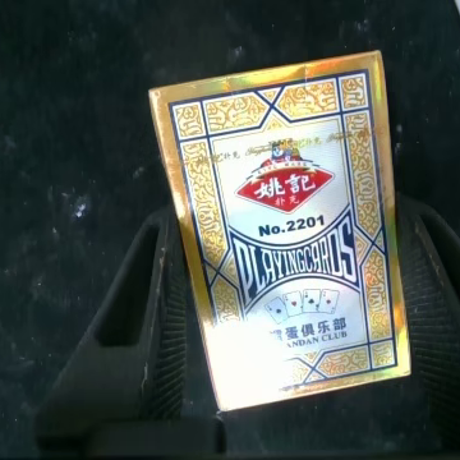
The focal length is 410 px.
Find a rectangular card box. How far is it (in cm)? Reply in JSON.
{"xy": [275, 133], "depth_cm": 10.4}
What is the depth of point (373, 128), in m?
0.106
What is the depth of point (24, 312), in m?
0.130
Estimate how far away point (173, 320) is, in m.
0.092
